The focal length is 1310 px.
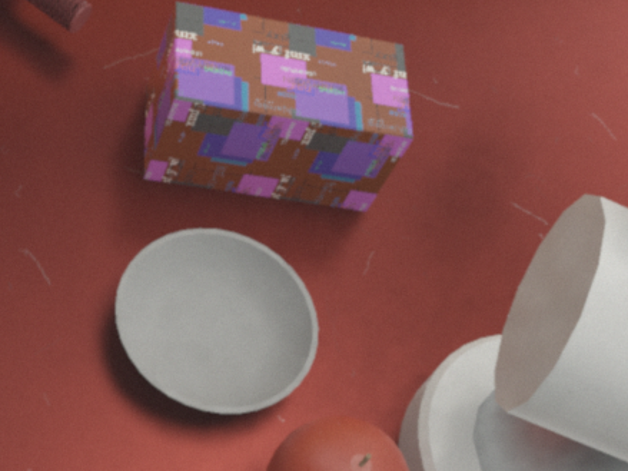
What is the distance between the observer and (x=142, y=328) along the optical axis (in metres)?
0.661

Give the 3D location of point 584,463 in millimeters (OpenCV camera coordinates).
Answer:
(122, 103, 592)

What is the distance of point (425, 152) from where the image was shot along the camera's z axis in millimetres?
793

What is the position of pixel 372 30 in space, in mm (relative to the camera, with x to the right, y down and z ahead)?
(37, -130, 833)

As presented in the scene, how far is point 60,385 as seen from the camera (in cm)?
63.9

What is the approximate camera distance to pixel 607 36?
2.963ft

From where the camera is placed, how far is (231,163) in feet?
2.325

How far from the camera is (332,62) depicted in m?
0.706

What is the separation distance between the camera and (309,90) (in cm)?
69.0

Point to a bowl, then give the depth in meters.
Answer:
(216, 321), 0.681 meters

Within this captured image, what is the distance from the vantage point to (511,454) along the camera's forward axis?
623mm

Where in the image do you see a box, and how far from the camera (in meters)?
(275,109), 0.676 meters
